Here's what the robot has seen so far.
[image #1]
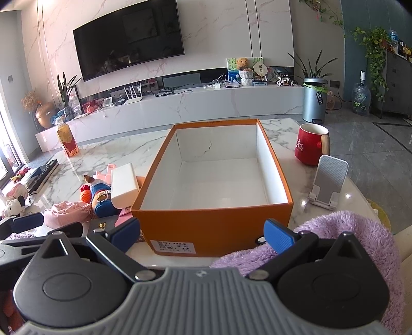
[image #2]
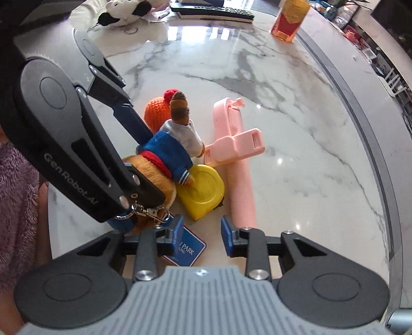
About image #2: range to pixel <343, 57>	110 centimeters
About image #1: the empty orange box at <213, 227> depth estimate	25 centimeters
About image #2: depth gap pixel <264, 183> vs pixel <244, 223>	4 centimeters
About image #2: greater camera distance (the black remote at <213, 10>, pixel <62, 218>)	the black remote at <213, 10>
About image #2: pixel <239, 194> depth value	21 centimeters
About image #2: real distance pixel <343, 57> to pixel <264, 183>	175 centimeters
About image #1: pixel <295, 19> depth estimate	140 centimeters
